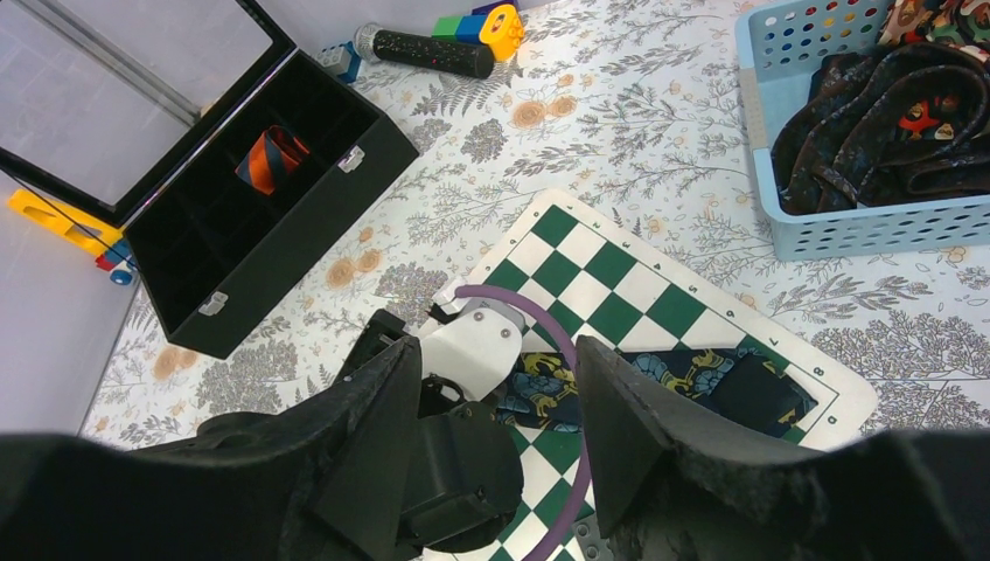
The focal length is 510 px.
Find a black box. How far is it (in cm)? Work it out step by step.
Location: (228, 242)
Edge pixels: (127, 240), (312, 60)
Span in the image = √((312 − 127)² + (240 − 60)²) = 258 px
True span ≈ 34.3 cm
Distance from the camera = focal length × true span / span in the image = 510 × 34.3 / 258 = 67.8 cm
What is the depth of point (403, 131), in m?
0.66
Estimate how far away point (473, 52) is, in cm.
61.3
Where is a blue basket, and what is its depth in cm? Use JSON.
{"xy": [802, 29], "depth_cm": 42.9}
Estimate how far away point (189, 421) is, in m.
0.60
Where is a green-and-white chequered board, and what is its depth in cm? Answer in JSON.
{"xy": [624, 297], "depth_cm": 45.2}
